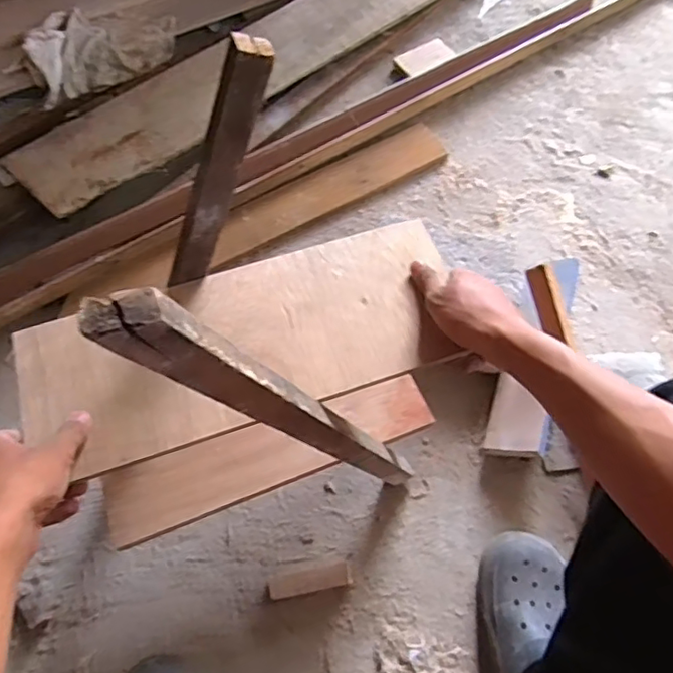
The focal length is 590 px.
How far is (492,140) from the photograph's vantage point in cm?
107.2

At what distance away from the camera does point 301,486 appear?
0.807 m

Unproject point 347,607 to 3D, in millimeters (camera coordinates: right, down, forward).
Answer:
(13, 342, 741)

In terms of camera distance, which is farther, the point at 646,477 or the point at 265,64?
the point at 265,64

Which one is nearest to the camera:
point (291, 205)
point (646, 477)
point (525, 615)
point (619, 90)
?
point (646, 477)

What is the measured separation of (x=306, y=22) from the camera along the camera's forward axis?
1125 millimetres

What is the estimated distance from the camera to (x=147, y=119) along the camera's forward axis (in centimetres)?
102.0

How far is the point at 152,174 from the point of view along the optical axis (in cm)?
100.1

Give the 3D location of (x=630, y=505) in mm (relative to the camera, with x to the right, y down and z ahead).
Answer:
(176, 101, 352)

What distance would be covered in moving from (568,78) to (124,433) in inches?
42.22

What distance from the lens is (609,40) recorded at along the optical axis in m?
1.159

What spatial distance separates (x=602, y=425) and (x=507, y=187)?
74.7cm

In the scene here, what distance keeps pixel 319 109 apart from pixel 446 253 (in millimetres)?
419

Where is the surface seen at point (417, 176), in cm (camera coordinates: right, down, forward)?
(14.3, -28.3, 103.8)

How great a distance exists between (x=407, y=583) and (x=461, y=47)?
3.225 ft

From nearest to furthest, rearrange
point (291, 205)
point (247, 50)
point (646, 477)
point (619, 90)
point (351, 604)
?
point (646, 477) < point (247, 50) < point (351, 604) < point (291, 205) < point (619, 90)

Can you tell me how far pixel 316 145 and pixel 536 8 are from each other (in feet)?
1.902

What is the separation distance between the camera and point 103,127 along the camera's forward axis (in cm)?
100.6

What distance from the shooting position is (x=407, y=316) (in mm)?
537

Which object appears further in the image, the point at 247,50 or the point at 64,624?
the point at 64,624

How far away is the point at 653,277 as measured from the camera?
3.085 feet

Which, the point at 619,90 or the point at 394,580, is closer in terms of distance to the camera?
the point at 394,580

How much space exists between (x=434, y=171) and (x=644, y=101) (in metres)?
0.439
